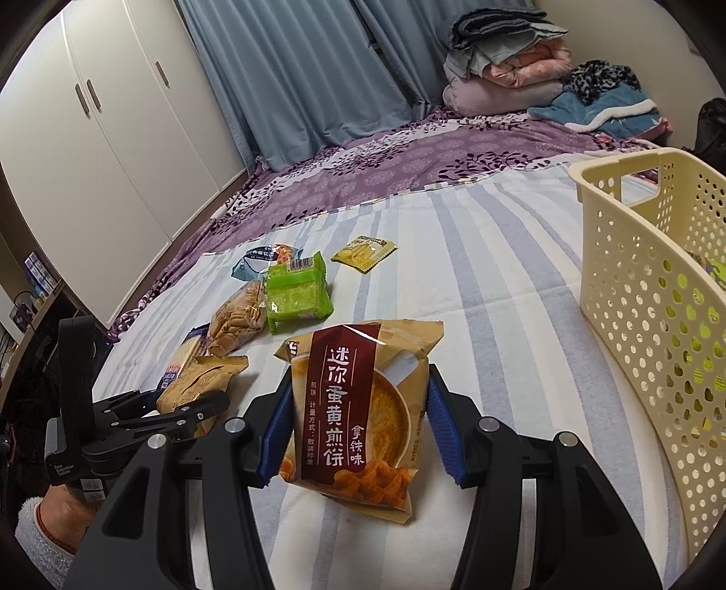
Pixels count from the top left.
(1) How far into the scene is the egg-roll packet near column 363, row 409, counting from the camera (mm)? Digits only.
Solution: 100
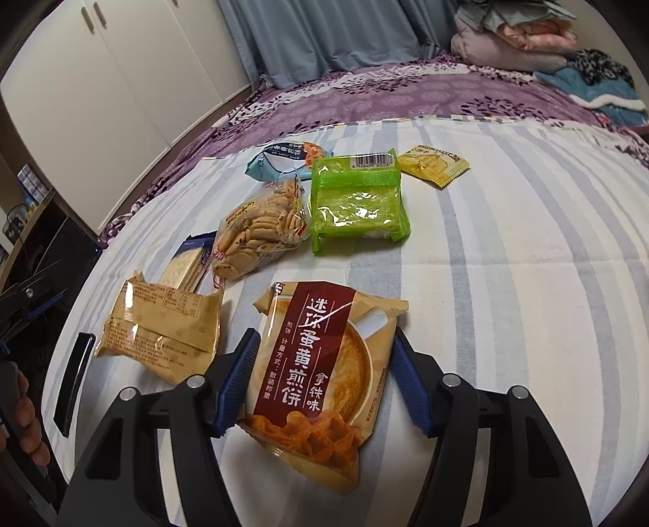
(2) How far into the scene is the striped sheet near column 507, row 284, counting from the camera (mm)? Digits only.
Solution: 118
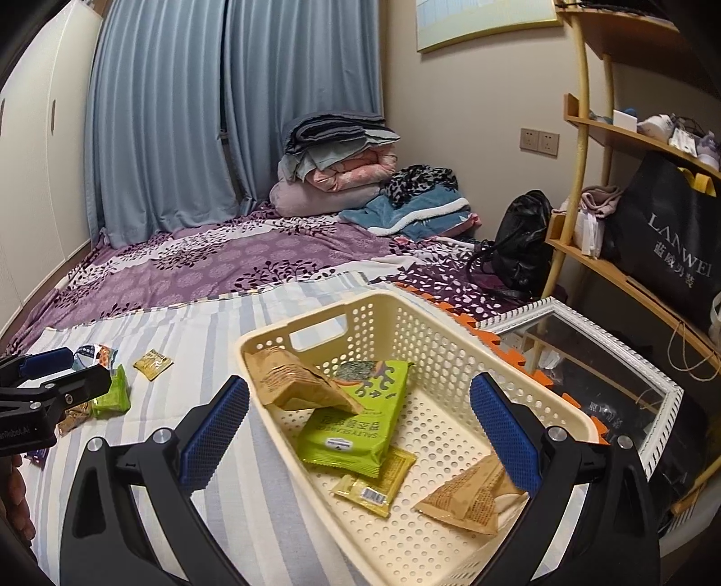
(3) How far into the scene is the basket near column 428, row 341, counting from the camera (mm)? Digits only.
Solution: 291
